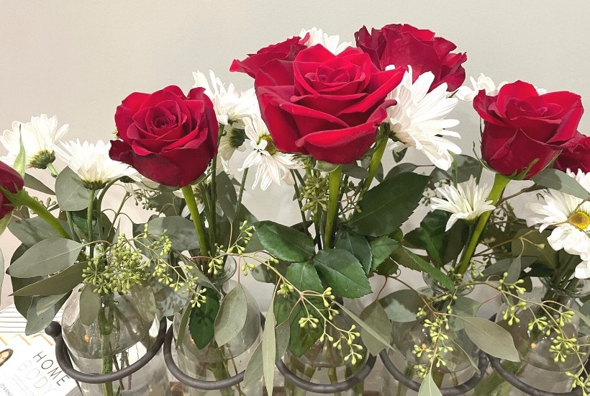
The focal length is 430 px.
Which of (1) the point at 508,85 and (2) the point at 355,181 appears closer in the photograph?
(1) the point at 508,85

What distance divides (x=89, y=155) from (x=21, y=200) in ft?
0.27

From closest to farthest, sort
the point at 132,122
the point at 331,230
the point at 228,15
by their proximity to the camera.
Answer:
the point at 132,122 < the point at 331,230 < the point at 228,15

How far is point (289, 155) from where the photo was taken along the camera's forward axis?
46 centimetres

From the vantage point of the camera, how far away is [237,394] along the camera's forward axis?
642 mm

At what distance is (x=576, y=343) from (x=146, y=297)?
0.56 meters

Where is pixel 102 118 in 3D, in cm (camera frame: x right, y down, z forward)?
(-33, -14, 74)

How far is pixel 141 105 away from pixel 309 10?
0.31 meters

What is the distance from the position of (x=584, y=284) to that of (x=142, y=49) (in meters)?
0.70

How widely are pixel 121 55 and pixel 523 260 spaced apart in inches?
25.6

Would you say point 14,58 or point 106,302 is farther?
point 14,58

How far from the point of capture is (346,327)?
22.9 inches

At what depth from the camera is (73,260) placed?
0.48 meters

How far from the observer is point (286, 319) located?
486 millimetres

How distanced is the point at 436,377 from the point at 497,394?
0.43ft

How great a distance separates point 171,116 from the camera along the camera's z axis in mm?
411

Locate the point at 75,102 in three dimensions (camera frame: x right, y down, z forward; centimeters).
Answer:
(-37, -16, 73)

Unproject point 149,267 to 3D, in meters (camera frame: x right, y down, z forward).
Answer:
(-0.18, 0.09, 0.54)

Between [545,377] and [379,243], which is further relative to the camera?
[545,377]

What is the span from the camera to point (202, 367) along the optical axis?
23.8 inches

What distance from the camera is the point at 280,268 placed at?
0.57 meters

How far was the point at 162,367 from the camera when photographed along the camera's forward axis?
2.27 feet

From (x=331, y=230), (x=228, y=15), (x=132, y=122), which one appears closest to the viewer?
(x=132, y=122)
